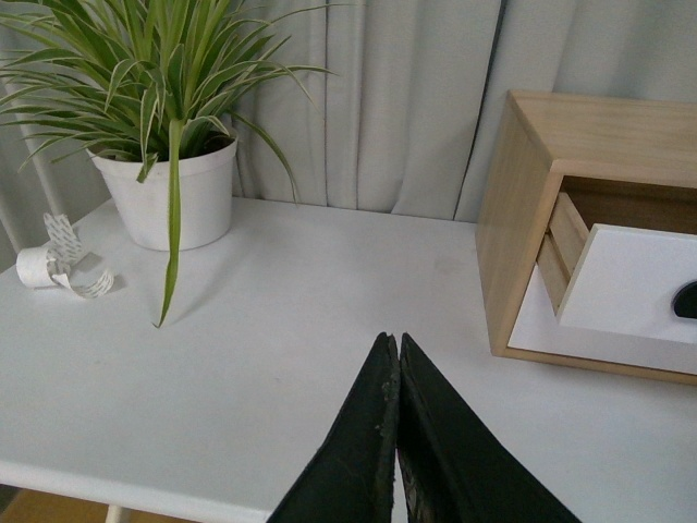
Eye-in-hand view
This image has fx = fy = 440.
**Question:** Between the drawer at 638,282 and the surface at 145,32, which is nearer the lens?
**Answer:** the drawer at 638,282

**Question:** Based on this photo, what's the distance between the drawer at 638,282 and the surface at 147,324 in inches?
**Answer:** 17.4 inches

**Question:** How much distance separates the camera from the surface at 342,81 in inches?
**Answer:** 22.5 inches

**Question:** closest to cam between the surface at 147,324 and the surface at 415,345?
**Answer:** the surface at 415,345

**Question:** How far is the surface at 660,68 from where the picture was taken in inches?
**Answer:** 20.5 inches

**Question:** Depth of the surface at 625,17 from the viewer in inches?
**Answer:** 19.6 inches

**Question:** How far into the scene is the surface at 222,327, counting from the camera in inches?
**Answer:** 18.2 inches

